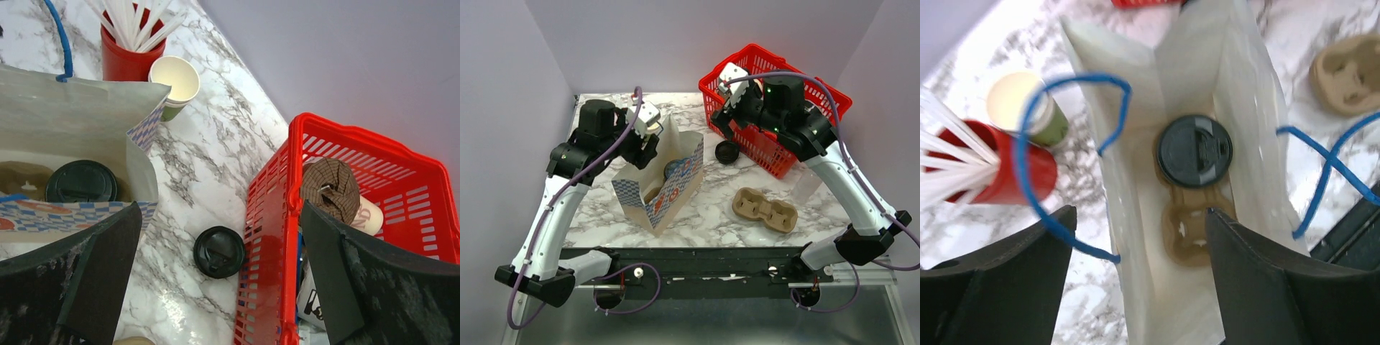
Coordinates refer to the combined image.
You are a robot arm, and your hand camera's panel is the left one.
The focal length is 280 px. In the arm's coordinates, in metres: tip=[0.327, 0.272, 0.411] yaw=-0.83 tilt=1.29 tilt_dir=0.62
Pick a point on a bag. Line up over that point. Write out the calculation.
Bag: pixel (81, 181)
Spot straight below the gripper: (144, 267)
Error right in the image ≈ -0.104 m
Error up in the image ≈ 0.097 m
Image right, in the arm's axes = (cos(yaw), sin(yaw)) = (cos(-0.83), sin(-0.83)) = (0.675, -0.738)
Image up, in the arm's axes = (-sin(yaw), cos(yaw)) = (0.738, 0.675)
Move = error right * image right + error up * image up = -0.104 * (0.675, -0.738) + 0.097 * (0.738, 0.675) = (0.001, 0.142) m
Target = tip + move = (0.327, 0.272) + (0.001, 0.142) = (0.328, 0.414) m
Distance to move = sqrt(0.001^2 + 0.142^2) = 0.142 m
Lined up before moving (within 0.02 m)? 0.142 >= 0.02, so no
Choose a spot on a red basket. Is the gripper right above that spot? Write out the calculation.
Red basket: pixel (269, 237)
Spot straight below the gripper: (144, 267)
Error right in the image ≈ 0.165 m
Error up in the image ≈ 0.036 m
Image right, in the arm's axes = (cos(yaw), sin(yaw)) = (cos(-0.83), sin(-0.83)) = (0.675, -0.738)
Image up, in the arm's axes = (-sin(yaw), cos(yaw)) = (0.738, 0.675)
Move = error right * image right + error up * image up = 0.165 * (0.675, -0.738) + 0.036 * (0.738, 0.675) = (0.138, -0.097) m
Target = tip + move = (0.327, 0.272) + (0.138, -0.097) = (0.465, 0.175) m
Distance to move = sqrt(0.138^2 + (-0.097)^2) = 0.169 m
Lined up (within 0.02 m)? 0.169 >= 0.02, so no
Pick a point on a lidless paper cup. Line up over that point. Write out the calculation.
Lidless paper cup: pixel (175, 79)
Spot straight below the gripper: (144, 267)
Error right in the image ≈ 0.008 m
Error up in the image ≈ 0.305 m
Image right, in the arm's axes = (cos(yaw), sin(yaw)) = (cos(-0.83), sin(-0.83)) = (0.675, -0.738)
Image up, in the arm's axes = (-sin(yaw), cos(yaw)) = (0.738, 0.675)
Move = error right * image right + error up * image up = 0.008 * (0.675, -0.738) + 0.305 * (0.738, 0.675) = (0.230, 0.200) m
Target = tip + move = (0.327, 0.272) + (0.230, 0.200) = (0.557, 0.472) m
Distance to move = sqrt(0.230^2 + 0.200^2) = 0.305 m
Lined up before moving (within 0.02 m)? 0.305 >= 0.02, so no
